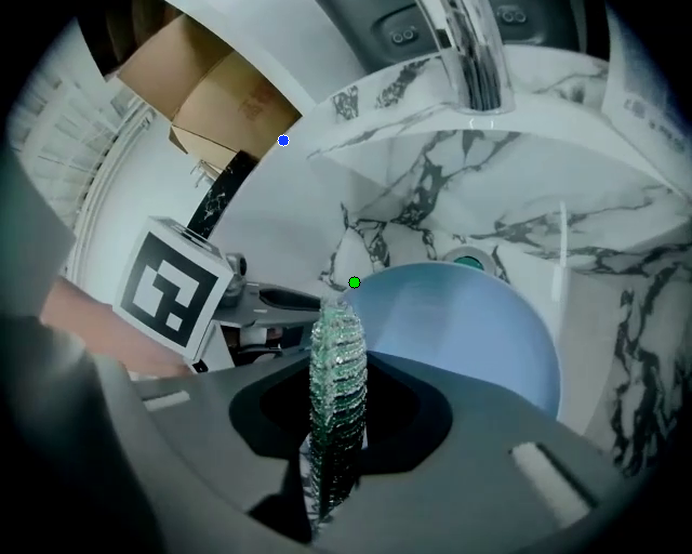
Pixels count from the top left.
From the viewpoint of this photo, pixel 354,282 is 22.8 centimeters away.
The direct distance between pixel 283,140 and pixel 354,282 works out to 20.8 centimeters.
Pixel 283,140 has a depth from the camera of 16.0 centimeters.
